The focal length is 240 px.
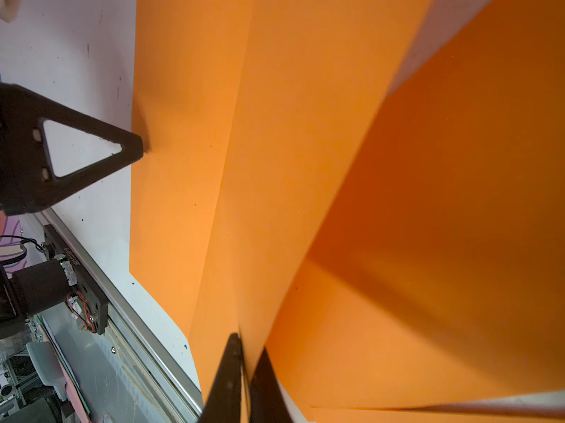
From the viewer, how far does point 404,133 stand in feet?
0.33

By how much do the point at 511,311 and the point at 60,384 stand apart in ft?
2.67

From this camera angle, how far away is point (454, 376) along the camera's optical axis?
0.11 meters

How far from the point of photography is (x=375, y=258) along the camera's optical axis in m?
0.12

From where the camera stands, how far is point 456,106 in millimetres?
91

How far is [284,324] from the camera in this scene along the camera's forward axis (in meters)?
0.15

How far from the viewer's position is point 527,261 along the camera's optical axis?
0.09 m

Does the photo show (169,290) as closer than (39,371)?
Yes

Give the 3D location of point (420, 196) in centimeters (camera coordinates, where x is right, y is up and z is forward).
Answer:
(5.3, 0.6, 10.2)

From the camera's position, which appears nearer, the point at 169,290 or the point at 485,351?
the point at 485,351

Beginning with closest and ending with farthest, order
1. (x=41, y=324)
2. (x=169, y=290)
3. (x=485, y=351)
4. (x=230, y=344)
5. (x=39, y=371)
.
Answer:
(x=230, y=344)
(x=485, y=351)
(x=169, y=290)
(x=39, y=371)
(x=41, y=324)

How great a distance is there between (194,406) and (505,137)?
0.29m

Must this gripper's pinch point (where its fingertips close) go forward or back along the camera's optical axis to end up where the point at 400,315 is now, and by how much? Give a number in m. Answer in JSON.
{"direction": "forward", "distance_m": 0.022}

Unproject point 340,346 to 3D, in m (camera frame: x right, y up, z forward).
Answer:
(0.030, -0.068, 0.134)

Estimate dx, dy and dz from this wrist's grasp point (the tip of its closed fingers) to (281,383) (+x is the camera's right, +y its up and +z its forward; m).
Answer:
(0.012, -0.057, 0.066)

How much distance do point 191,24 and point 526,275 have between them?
0.19m

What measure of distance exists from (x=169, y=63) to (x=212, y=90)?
1.72 inches

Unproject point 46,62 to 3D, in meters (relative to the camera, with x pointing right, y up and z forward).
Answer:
(-0.278, 0.164, 0.242)

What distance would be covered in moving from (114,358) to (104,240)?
0.18 metres

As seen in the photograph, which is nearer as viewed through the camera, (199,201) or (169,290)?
(199,201)

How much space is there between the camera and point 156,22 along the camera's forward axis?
145 mm

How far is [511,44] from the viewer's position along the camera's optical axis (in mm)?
82

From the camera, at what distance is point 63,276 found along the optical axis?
30.9 centimetres

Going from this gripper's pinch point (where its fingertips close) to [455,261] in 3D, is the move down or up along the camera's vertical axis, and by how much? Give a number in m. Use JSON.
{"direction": "up", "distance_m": 0.033}

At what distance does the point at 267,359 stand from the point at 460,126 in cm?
10.0

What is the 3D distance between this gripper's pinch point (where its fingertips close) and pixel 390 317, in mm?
66

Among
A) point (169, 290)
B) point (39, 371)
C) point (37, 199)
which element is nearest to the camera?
point (37, 199)
